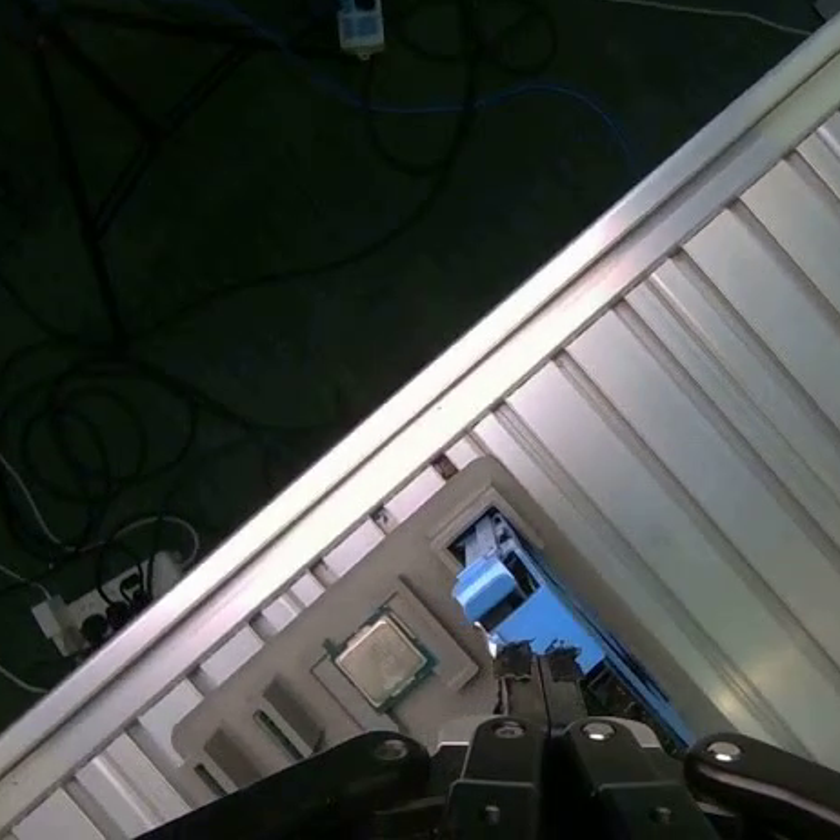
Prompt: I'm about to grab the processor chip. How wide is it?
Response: 34 millimeters.

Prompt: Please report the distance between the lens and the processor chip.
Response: 334 millimeters.

